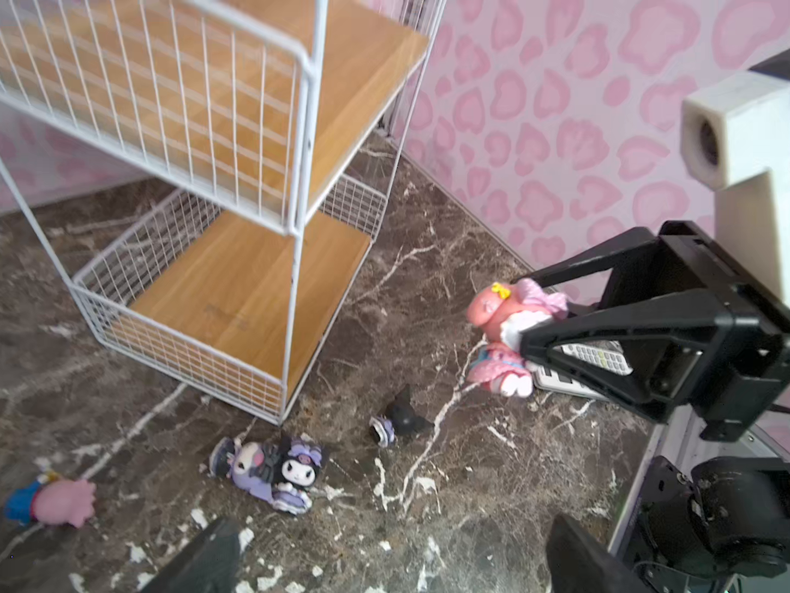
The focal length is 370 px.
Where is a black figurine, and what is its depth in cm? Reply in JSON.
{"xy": [398, 419], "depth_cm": 38.7}
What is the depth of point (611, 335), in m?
0.169
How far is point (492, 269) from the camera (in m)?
0.613
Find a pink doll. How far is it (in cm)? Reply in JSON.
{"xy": [507, 308], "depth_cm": 19.5}
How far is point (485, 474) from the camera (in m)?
0.413
